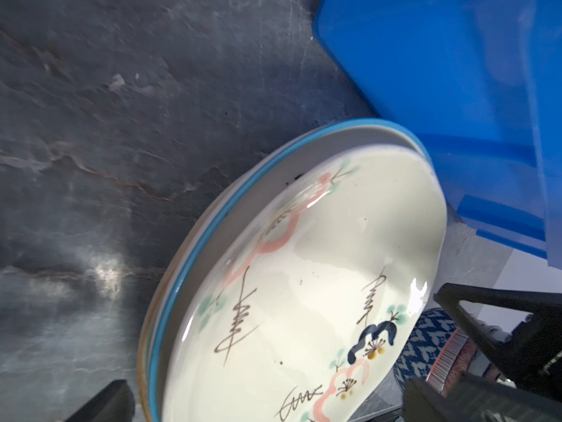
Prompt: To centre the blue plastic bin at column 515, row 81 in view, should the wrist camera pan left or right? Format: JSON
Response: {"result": "right"}

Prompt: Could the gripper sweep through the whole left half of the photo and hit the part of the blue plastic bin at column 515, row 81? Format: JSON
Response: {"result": "no"}

